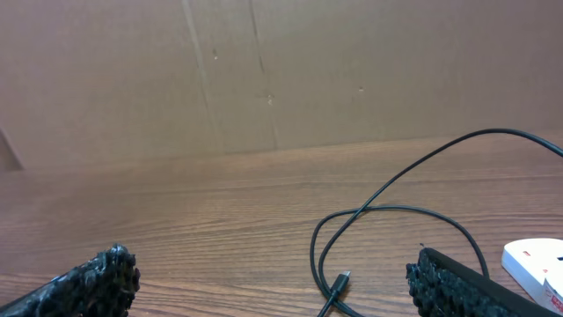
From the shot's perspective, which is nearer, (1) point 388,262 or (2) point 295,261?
(1) point 388,262

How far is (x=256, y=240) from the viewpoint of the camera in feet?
1.29

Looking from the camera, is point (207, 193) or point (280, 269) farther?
point (207, 193)

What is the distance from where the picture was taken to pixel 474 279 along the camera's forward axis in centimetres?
7.0

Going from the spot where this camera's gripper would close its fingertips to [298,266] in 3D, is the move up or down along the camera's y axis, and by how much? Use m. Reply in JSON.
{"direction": "down", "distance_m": 0.094}

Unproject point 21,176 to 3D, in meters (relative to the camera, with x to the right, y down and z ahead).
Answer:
(-0.747, 0.056, 0.820)

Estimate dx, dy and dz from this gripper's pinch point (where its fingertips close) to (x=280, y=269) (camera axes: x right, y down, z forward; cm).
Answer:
(0.2, 9.8, 24.4)

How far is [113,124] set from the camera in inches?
29.02

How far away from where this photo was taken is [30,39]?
0.69 m

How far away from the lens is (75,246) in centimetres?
45.5

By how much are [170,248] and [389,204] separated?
1.057 ft

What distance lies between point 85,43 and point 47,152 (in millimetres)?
377

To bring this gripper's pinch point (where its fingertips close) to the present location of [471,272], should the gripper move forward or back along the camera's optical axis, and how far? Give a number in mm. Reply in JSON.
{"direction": "back", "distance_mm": 21}

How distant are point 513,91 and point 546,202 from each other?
10.04 inches

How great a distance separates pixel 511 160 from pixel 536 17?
24.2 cm

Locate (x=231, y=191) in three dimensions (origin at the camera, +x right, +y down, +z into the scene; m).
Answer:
(-0.087, 0.063, 0.527)

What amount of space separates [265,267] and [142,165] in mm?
524

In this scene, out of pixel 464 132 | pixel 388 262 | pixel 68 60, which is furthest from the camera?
pixel 68 60

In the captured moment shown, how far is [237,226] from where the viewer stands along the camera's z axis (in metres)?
0.43

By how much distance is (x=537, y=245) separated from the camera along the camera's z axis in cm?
27.5

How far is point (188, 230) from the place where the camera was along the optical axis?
442 millimetres

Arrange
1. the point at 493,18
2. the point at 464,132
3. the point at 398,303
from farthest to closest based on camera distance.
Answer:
the point at 464,132, the point at 493,18, the point at 398,303

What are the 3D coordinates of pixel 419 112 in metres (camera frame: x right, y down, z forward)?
(0.280, -0.090, 0.566)

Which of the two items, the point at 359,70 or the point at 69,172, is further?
the point at 69,172

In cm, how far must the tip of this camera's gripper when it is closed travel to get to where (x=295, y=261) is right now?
26.8

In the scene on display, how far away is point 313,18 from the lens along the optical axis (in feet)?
1.77

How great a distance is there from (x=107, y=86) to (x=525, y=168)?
86.0cm
